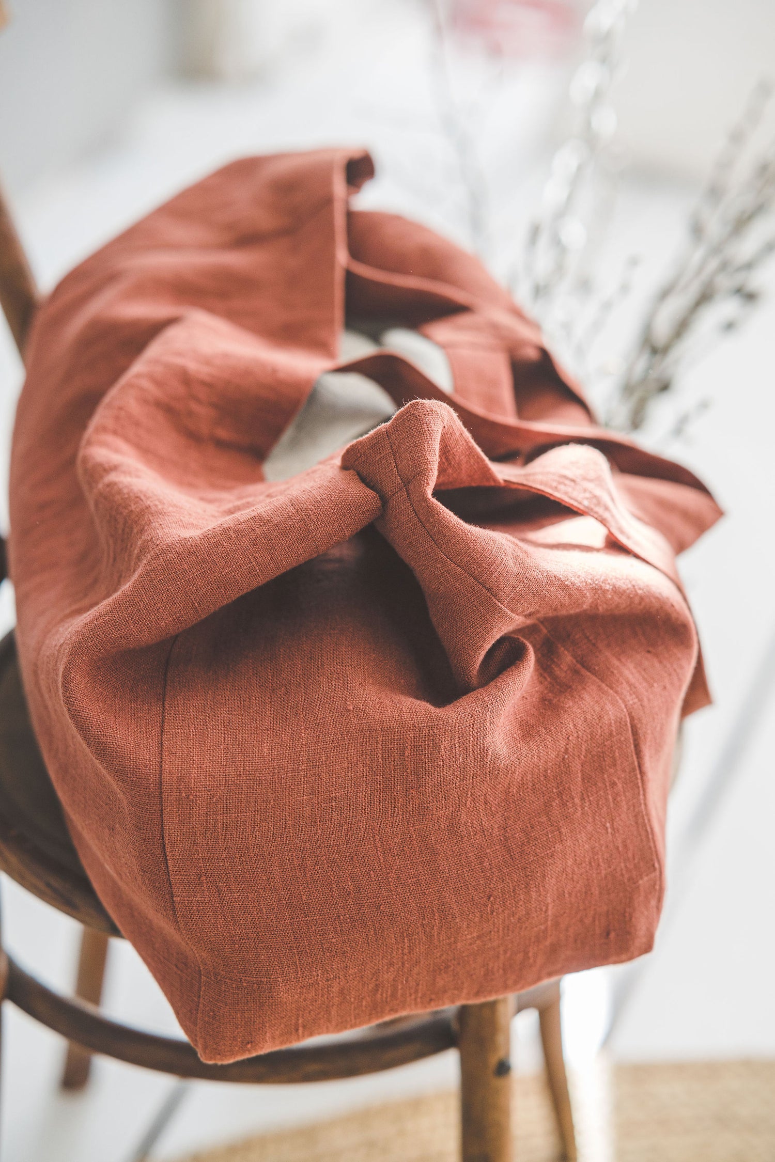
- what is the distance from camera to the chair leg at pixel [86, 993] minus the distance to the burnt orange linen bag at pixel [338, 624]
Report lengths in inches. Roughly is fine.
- 16 inches
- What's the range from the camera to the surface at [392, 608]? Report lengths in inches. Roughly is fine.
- 22 inches
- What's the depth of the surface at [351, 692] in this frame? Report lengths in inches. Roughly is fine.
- 21 inches
